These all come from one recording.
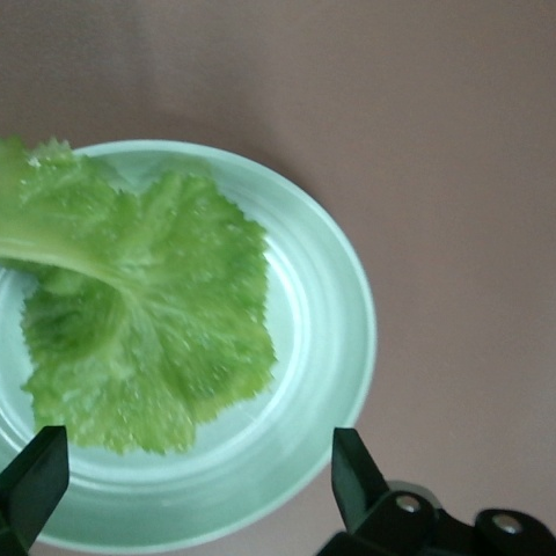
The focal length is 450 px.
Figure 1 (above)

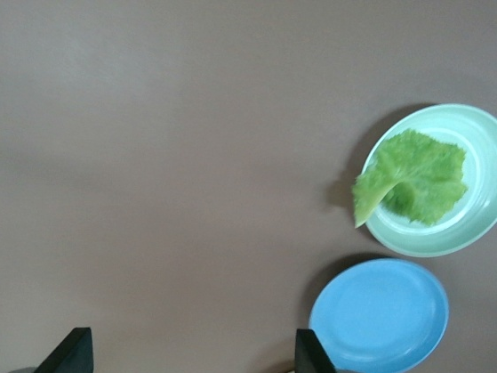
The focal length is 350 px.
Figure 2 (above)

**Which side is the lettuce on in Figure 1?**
left

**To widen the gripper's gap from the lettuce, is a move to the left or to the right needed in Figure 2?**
left

